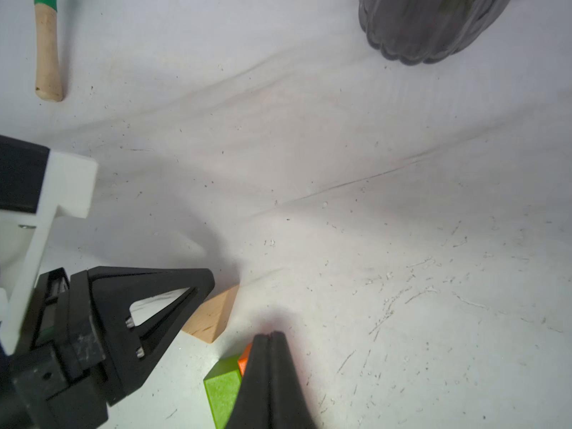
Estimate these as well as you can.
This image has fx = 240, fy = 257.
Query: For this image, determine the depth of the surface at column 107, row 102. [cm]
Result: 24.1
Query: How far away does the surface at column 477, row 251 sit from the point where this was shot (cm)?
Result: 19.3
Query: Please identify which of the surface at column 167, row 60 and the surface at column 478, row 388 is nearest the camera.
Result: surface at column 478, row 388
